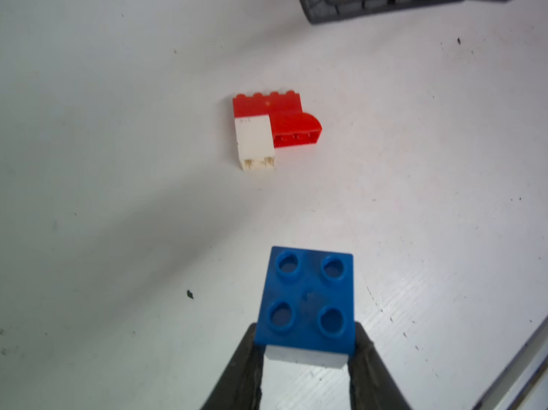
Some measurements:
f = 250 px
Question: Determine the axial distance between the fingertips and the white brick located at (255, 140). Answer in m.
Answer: About 0.158 metres, forward only.

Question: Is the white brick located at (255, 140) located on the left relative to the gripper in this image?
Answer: yes

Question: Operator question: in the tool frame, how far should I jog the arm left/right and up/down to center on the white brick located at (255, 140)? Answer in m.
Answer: Move the gripper 0.046 metres to the left and 0.028 metres up.

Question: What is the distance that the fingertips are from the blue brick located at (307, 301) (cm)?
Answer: 1.9 centimetres away.

